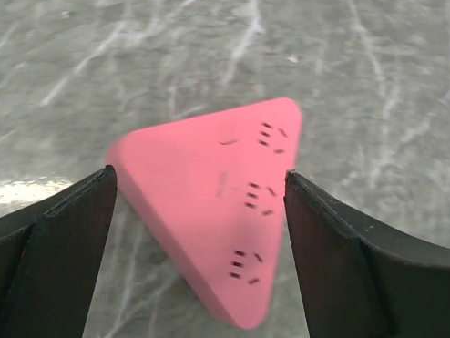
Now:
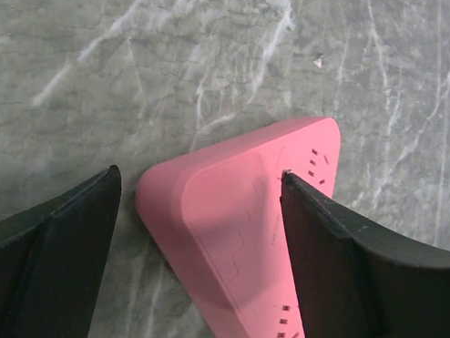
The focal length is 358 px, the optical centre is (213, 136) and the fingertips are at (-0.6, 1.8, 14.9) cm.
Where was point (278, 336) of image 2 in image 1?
[232, 276]
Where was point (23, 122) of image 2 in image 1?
[34, 116]
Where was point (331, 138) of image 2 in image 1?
[288, 114]
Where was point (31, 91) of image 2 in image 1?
[40, 96]
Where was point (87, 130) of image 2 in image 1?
[80, 120]
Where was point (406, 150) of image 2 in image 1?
[412, 133]
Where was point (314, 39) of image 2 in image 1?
[287, 39]
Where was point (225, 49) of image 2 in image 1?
[194, 55]
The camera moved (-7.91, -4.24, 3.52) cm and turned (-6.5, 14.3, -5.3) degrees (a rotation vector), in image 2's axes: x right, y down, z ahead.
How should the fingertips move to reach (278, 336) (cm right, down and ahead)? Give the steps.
Match in image 1: (232, 276)
Lens distortion: small
Without the rotation = (232, 276) rotated by (6.5, -14.3, 5.3) degrees = (132, 230)
Parallax in x = 132 − 278 = -146 px
Pixels from centre = 132 − 213 = -81 px
Depth = (focal length × move right − pixels from centre × move ahead) ÷ parallax = (358 × (-7.91) − (-81) × 3.52) ÷ (-146) = (-2831.78 − (-285.12)) ÷ (-146) = -2546.66 ÷ (-146) = 17.4 cm
Right of the camera ≈ 3.2 cm
Down from the camera ≈ 9.9 cm
From the fingertips = (right, down, depth) − fingertips = (3.2, 9.9, 17.4) − (-0.6, 1.8, 14.9) = (3.8, 8.1, 2.5) cm
Between the fingers? no
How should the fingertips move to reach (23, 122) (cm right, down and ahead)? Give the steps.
Match in image 1: (34, 116)
Lens distortion: small
Without the rotation = (34, 116) rotated by (6.5, -14.3, 5.3) degrees = (-96, 42)
Parallax in x = -96 − 23 = -119 px
Pixels from centre = -96 − 213 = -309 px
Depth = (focal length × move right − pixels from centre × move ahead) ÷ parallax = (358 × (-7.91) − (-309) × 3.52) ÷ (-119) = (-2831.78 − (-1087.68)) ÷ (-119) = -1744.1 ÷ (-119) = 14.7 cm
Right of the camera = (x − centre x) × depth ÷ focal length = (23 − 213) × 14.7 ÷ 358 = -7.8 cm
Down from the camera = (y − centre y) × depth ÷ focal length = (122 − 136) × 14.7 ÷ 358 = -0.6 cm
From the fingertips = (right, down, depth) − fingertips = (-7.8, -0.6, 14.7) − (-0.6, 1.8, 14.9) = (-7.2, -2.4, -0.2) cm
Between the fingers? no
